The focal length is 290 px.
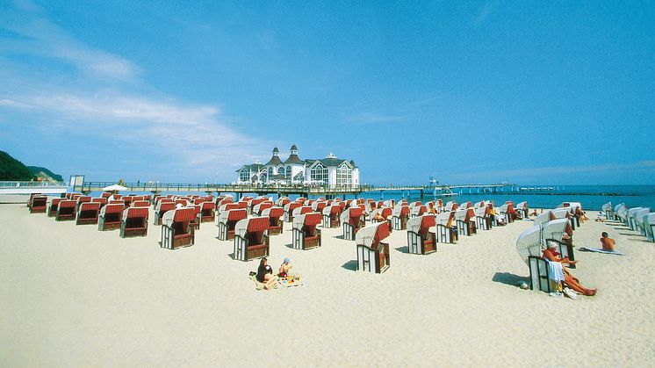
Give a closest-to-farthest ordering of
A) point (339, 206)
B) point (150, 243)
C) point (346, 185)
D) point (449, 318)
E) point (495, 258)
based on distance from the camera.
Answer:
point (449, 318)
point (495, 258)
point (150, 243)
point (339, 206)
point (346, 185)

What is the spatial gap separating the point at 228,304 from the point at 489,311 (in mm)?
5131

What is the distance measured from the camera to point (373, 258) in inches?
322

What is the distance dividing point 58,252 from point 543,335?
44.3 ft

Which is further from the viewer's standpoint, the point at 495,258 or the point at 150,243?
the point at 150,243

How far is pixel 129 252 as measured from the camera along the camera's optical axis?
10.1 metres

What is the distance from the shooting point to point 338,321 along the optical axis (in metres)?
5.16

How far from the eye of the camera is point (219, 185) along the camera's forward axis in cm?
5159

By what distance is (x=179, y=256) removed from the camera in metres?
9.85

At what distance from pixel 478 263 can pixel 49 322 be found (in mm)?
10403

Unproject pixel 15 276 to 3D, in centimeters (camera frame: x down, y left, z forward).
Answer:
(227, 768, 718)

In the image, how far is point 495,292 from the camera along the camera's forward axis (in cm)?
671

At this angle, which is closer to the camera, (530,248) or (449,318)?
(449,318)

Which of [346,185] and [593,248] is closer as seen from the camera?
[593,248]

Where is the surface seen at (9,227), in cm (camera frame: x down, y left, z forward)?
(215, 1589, 1457)

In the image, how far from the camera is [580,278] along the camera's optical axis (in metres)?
7.70

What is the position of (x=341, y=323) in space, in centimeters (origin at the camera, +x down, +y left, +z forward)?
(244, -24, 509)

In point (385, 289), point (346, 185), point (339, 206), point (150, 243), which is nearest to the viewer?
point (385, 289)

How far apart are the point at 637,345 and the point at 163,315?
25.2 ft

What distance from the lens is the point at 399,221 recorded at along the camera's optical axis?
17109 mm

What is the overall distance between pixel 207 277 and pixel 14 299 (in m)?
3.58

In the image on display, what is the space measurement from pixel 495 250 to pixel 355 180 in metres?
49.0

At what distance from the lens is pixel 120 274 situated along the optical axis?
7660 millimetres
